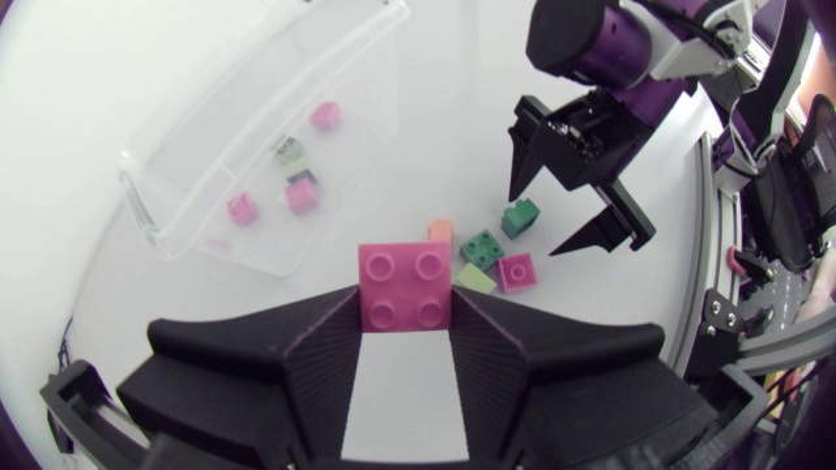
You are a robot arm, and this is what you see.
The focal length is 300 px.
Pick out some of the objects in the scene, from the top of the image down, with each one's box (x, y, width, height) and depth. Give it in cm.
1. clear plastic bin: [119, 0, 290, 275]; 28.5 cm
2. light green toy brick: [274, 137, 30, 27]; 20.4 cm
3. light green toy brick: [281, 155, 35, 28]; 22.2 cm
4. dark green toy brick: [500, 198, 39, 41]; 26.3 cm
5. dark green toy brick: [460, 230, 44, 40]; 26.6 cm
6. light green toy brick: [455, 262, 41, 32]; 24.5 cm

